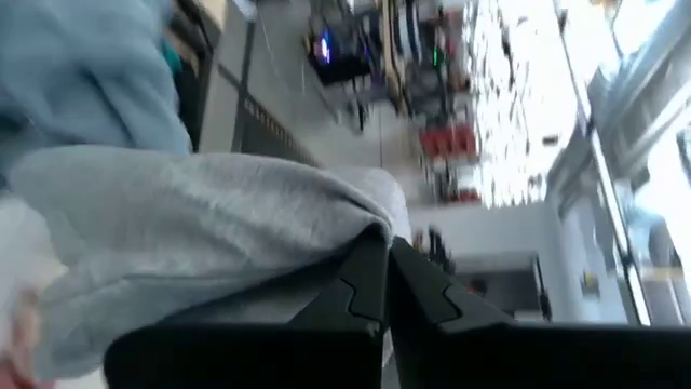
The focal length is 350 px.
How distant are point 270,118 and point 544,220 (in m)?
3.15

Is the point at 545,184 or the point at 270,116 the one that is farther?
the point at 545,184

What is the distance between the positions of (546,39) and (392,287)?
170.39 inches

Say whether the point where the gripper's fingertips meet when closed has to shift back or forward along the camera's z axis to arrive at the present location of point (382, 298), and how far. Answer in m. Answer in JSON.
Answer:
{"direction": "back", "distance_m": 0.045}

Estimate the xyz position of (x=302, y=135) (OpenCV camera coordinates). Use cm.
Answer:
(-32.2, -45.8, 271.0)

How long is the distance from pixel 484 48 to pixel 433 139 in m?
1.08

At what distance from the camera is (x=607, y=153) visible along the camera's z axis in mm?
3474

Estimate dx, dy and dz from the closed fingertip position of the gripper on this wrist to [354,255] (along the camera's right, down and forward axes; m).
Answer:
(-0.008, -0.004, -0.025)

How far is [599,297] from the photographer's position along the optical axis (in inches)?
135.43

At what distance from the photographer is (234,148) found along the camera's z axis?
1960mm

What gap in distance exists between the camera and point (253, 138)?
2.12m

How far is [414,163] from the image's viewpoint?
4143 mm

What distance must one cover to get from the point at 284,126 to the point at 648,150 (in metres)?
3.16

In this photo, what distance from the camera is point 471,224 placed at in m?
3.85

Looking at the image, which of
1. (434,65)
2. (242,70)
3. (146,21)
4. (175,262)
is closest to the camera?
(175,262)

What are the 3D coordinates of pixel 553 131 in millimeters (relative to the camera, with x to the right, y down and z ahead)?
(2237, -683, 3729)

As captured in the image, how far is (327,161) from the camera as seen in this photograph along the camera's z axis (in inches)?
120.85

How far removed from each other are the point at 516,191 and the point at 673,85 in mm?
1620

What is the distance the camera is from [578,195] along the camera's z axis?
376.2 cm

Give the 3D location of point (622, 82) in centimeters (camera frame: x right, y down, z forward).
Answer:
(256.7, -103.7, 320.3)

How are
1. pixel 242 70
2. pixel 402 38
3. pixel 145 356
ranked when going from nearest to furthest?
pixel 145 356, pixel 242 70, pixel 402 38

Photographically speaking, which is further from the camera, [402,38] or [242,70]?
[402,38]

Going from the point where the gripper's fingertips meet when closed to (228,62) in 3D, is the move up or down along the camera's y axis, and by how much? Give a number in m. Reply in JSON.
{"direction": "up", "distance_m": 0.789}

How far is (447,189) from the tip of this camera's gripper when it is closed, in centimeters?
420.9

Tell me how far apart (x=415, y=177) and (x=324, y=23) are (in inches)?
78.30

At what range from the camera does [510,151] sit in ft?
12.84
